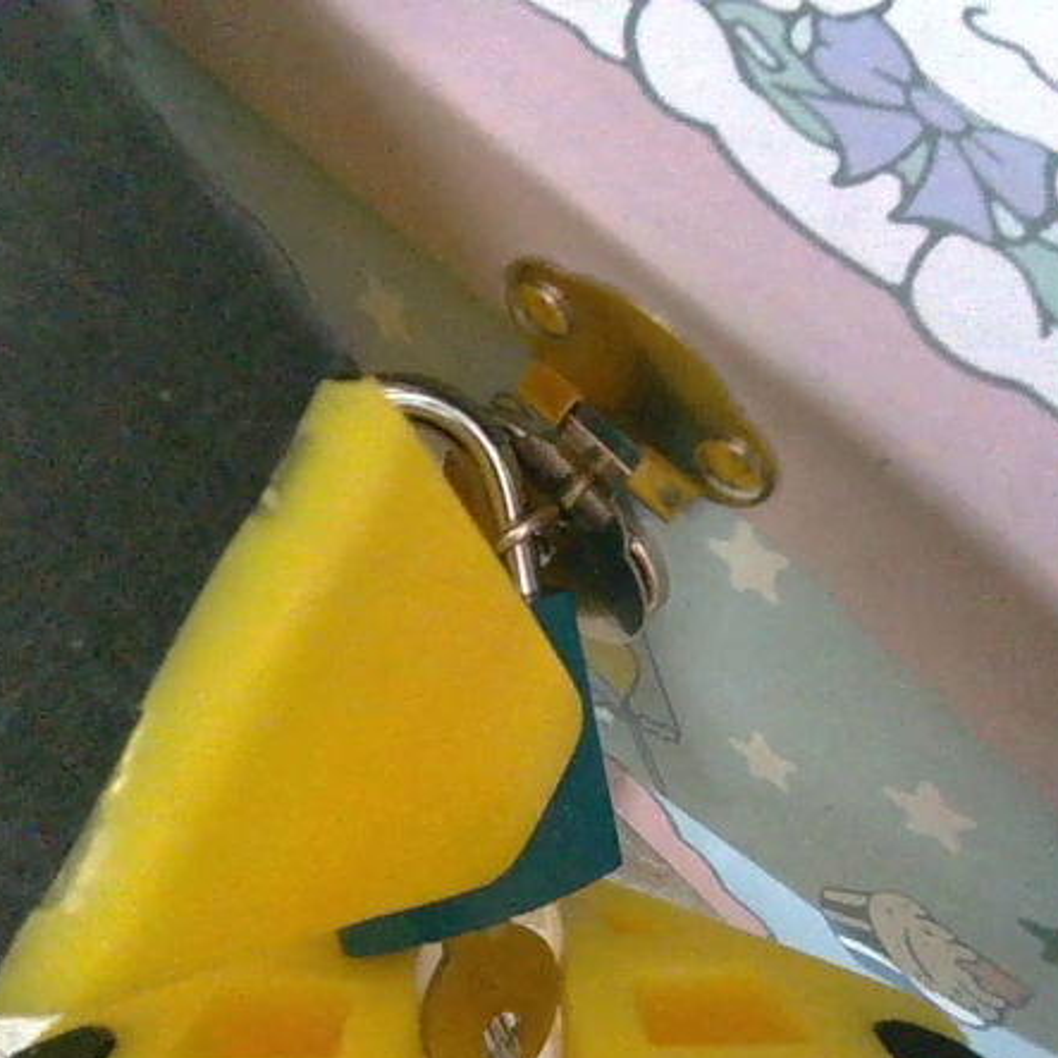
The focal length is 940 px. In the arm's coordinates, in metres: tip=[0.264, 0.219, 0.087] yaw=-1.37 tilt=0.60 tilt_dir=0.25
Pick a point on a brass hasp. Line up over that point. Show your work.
Brass hasp: pixel (648, 395)
Going straight down, the gripper lands at: (493, 927)
Gap right in the image ≈ 0.014 m
Gap up in the image ≈ 0.044 m
Image right, in the arm's axes = (cos(yaw), sin(yaw)) = (cos(-1.37), sin(-1.37)) = (0.199, -0.980)
Image up, in the arm's axes = (-sin(yaw), cos(yaw)) = (0.980, 0.199)
Move = gap right × image right + gap up × image up = 0.014 × (0.199, -0.980) + 0.044 × (0.980, 0.199) = (0.046, -0.005) m
Goal = tip + move = (0.264, 0.219) + (0.046, -0.005) = (0.310, 0.214) m
Distance to move = √(0.046² + (-0.005)²) = 0.046 m
Lined up before moving (within 0.02 m)? 0.046 ≥ 0.02, so no
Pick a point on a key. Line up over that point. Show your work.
Key: pixel (486, 999)
Going straight down, the gripper lands at: (493, 927)
Gap right in the image ≈ 0.000 m
Gap up in the image ≈ -0.004 m
Image right, in the arm's axes = (cos(yaw), sin(yaw)) = (cos(-1.37), sin(-1.37)) = (0.199, -0.980)
Image up, in the arm's axes = (-sin(yaw), cos(yaw)) = (0.980, 0.199)
Move = gap right × image right + gap up × image up = 0.000 × (0.199, -0.980) + (-0.004) × (0.980, 0.199) = (-0.004, -0.001) m
Goal = tip + move = (0.264, 0.219) + (-0.004, -0.001) = (0.260, 0.218) m
Distance to move = √((-0.004)² + (-0.001)²) = 0.004 m
Lined up before moving (within 0.02 m)? 0.004 < 0.02, so yes
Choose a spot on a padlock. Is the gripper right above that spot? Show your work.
Padlock: pixel (586, 825)
Going straight down, the gripper lands at: (493, 927)
Gap right in the image ≈ 0.009 m
Gap up in the image ≈ 0.011 m
Image right, in the arm's axes = (cos(yaw), sin(yaw)) = (cos(-1.37), sin(-1.37)) = (0.199, -0.980)
Image up, in the arm's axes = (-sin(yaw), cos(yaw)) = (0.980, 0.199)
Move = gap right × image right + gap up × image up = 0.009 × (0.199, -0.980) + 0.011 × (0.980, 0.199) = (0.013, -0.007) m
Goal = tip + move = (0.264, 0.219) + (0.013, -0.007) = (0.277, 0.212) m
Distance to move = √(0.013² + (-0.007)²) = 0.015 m
Lined up (within 0.02 m)? 0.015 < 0.02, so yes
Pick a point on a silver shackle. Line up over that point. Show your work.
Silver shackle: pixel (452, 431)
Going straight down, the gripper lands at: (493, 927)
Gap right in the image ≈ -0.002 m
Gap up in the image ≈ 0.045 m
Image right, in the arm's axes = (cos(yaw), sin(yaw)) = (cos(-1.37), sin(-1.37)) = (0.199, -0.980)
Image up, in the arm's axes = (-sin(yaw), cos(yaw)) = (0.980, 0.199)
Move = gap right × image right + gap up × image up = -0.002 × (0.199, -0.980) + 0.045 × (0.980, 0.199) = (0.044, 0.011) m
Goal = tip + move = (0.264, 0.219) + (0.044, 0.011) = (0.308, 0.230) m
Distance to move = √(0.044² + 0.011²) = 0.045 m
Lined up before moving (within 0.02 m)? 0.045 ≥ 0.02, so no
